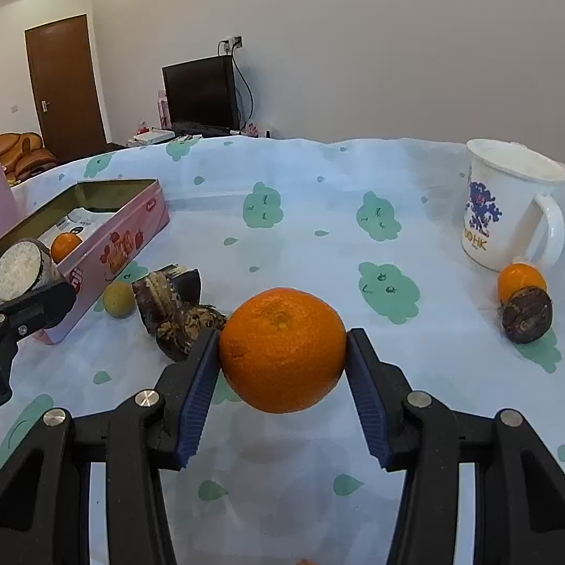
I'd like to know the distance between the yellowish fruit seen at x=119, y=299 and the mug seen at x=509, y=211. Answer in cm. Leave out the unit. 30.7
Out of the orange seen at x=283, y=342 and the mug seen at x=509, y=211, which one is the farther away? mug
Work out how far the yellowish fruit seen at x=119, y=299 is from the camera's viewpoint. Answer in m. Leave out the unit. 0.219
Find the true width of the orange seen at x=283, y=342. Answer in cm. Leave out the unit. 4.4
